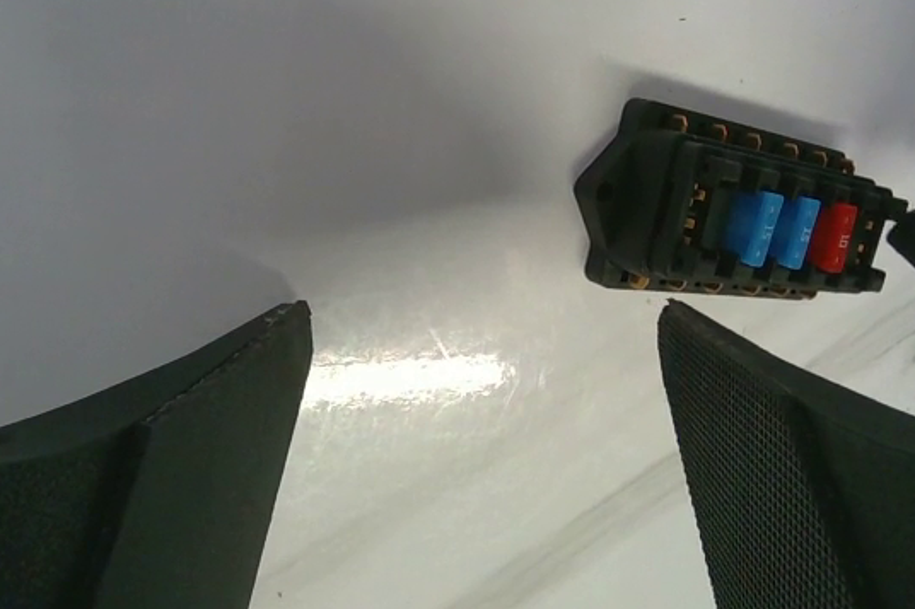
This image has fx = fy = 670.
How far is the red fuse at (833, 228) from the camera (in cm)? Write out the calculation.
Actual span ≈ 1.9 cm
Edge pixels: (823, 269), (840, 203)
Apparent span = √((840 − 823)² + (269 − 203)²) = 68 px
Depth = focal length × actual span / apparent span = 670 × 1.9 / 68 = 18.7 cm
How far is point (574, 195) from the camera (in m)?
0.181
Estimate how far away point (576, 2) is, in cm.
16.6
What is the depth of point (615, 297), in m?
0.198
